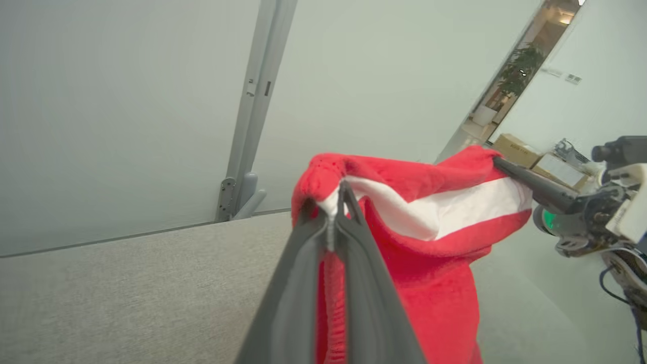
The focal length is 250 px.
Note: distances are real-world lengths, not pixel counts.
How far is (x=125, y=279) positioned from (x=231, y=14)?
39.2 cm

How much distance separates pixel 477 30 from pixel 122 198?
100.2 cm

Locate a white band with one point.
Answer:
(455, 212)

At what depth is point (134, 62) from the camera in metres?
0.355

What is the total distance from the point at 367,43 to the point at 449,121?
1.892 ft

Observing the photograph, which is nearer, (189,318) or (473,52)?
(189,318)

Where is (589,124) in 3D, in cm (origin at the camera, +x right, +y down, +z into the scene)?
(274.3, -52.4, 239.1)

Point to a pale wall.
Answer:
(102, 102)

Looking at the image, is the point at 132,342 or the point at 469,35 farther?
the point at 469,35

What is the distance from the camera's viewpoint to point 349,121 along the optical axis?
676mm

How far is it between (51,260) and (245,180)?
393 mm

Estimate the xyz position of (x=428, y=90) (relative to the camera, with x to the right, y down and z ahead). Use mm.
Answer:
(330, -267, 771)

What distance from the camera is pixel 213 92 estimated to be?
448 millimetres

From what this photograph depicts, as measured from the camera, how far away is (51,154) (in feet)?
1.204

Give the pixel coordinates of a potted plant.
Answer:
(518,61)

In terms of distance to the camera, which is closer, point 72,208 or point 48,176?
point 48,176

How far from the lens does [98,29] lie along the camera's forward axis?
1.005 feet

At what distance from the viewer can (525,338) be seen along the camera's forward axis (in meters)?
0.373

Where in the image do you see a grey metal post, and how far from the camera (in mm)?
[253, 102], 498 mm

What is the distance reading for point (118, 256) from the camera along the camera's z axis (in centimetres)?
24.7

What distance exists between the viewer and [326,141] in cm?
67.5
